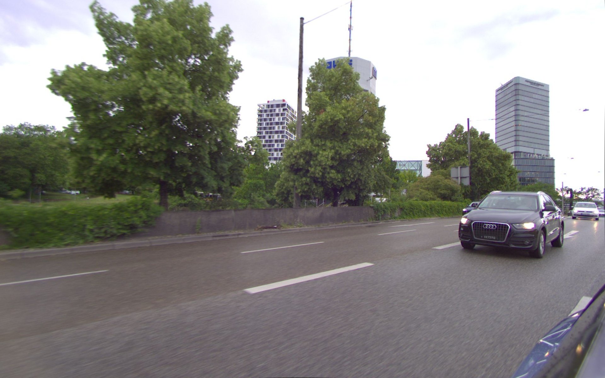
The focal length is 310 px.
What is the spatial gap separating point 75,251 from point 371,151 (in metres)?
14.2

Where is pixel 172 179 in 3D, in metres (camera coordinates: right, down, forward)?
(-4.75, -0.22, 11.77)

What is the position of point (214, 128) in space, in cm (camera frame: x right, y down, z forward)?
(-306, -201, 1144)

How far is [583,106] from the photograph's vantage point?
103ft

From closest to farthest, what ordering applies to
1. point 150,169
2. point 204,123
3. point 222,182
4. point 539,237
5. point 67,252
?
point 539,237
point 67,252
point 150,169
point 204,123
point 222,182

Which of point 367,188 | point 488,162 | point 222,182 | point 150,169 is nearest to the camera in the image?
point 150,169

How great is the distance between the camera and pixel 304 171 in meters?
16.6

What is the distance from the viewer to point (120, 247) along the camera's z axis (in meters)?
9.19

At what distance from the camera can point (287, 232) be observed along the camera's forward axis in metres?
12.7

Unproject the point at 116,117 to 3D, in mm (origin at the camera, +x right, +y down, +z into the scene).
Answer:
(-6086, -2163, 10435)

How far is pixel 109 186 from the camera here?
12.0m

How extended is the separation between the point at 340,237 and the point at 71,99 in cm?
934

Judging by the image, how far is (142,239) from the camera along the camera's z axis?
9909 millimetres

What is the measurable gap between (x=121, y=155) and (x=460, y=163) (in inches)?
1284

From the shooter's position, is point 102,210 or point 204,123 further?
point 204,123

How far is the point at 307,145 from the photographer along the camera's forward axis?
16197 mm

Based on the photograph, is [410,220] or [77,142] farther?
[410,220]

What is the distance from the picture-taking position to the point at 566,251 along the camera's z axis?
8.12 meters

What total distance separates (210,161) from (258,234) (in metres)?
3.78

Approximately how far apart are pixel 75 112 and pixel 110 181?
2.90m

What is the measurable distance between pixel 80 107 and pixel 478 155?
39.6 meters

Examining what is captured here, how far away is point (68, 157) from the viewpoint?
9.29 m

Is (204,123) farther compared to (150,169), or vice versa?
(204,123)
